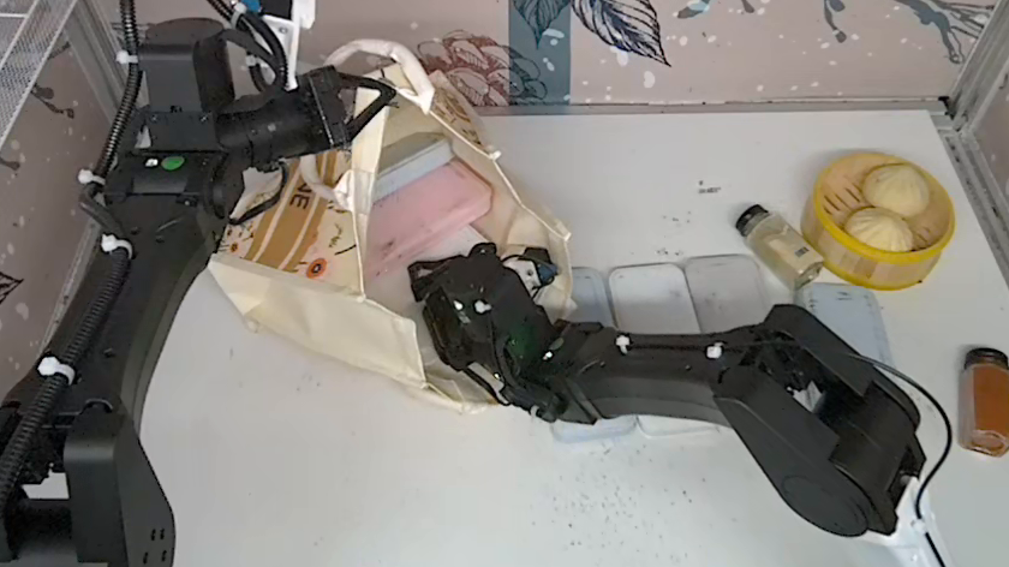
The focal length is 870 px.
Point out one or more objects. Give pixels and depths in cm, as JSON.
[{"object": "glass spice jar black lid", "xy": [776, 244], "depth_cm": 104.1}]
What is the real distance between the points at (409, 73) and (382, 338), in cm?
25.4
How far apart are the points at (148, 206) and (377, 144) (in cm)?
24.2
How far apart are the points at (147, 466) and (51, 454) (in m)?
0.053
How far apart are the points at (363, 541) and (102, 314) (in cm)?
45.6
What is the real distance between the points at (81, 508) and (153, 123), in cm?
29.6
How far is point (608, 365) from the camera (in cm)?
68.7
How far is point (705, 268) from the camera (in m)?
1.034
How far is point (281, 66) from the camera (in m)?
0.701
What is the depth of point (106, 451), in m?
0.438
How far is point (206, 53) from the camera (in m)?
0.648
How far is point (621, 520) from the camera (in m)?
0.870
